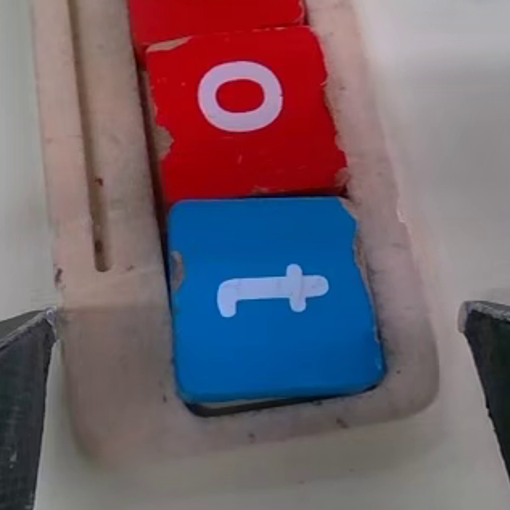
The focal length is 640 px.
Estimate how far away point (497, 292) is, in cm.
10.5
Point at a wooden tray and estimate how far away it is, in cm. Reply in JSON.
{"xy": [237, 435], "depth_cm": 10.1}
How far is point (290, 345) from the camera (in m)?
0.096
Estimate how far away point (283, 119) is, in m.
0.107
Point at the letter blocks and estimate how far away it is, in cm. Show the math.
Position in the image: (235, 113)
Opposite edges: (162, 124), (327, 108)
Apparent size = √((327 − 162)² + (124 − 108)²) = 166 px
Real size ≈ 2.8 cm
Depth = focal length × real size ÷ apparent size = 640 × 2.8 ÷ 166 = 10.8 cm
